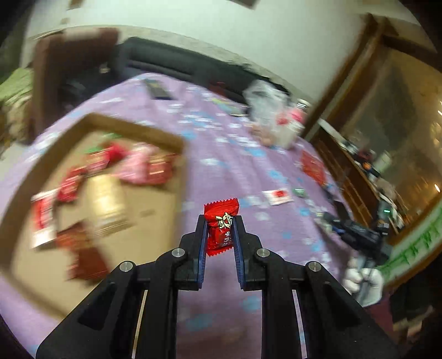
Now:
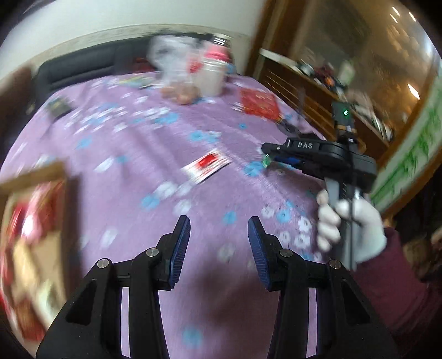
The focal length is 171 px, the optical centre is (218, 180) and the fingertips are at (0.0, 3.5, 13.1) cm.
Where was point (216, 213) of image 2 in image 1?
[280, 229]
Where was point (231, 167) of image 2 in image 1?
[292, 204]
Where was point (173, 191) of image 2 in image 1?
[258, 203]
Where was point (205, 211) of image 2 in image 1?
[274, 224]
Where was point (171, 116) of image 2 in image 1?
[259, 151]
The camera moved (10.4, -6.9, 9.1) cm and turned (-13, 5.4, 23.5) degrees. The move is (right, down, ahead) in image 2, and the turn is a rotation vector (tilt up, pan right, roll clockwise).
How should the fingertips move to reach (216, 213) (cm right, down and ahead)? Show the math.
Match in image 1: (280, 229)
Lens distortion: too large to triangulate
Estimated depth: about 22.1 cm
Right of the camera = (x - centre x) * depth / focal length = (216 - 218) * 22.1 / 171 = -0.3 cm
Down from the camera = (y - centre y) * depth / focal length = (213 - 180) * 22.1 / 171 = 4.3 cm
From the fingertips = (right, down, depth) - fingertips = (-0.3, 4.3, 22.1) - (0.0, 3.5, 13.1) = (-0.3, 0.8, 9.0) cm
Between the fingers? no
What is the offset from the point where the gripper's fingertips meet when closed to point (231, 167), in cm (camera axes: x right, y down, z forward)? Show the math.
Match in image 1: (292, 204)
Lens distortion: too large to triangulate
Estimated depth: about 27.8 cm
Right of the camera = (x - centre x) * depth / focal length = (231 - 218) * 27.8 / 171 = 2.1 cm
Down from the camera = (y - centre y) * depth / focal length = (167 - 180) * 27.8 / 171 = -2.1 cm
From the fingertips = (right, down, depth) - fingertips = (2.1, -2.1, 27.8) - (0.0, 3.5, 13.1) = (2.1, -5.6, 14.7) cm
Between the fingers? no
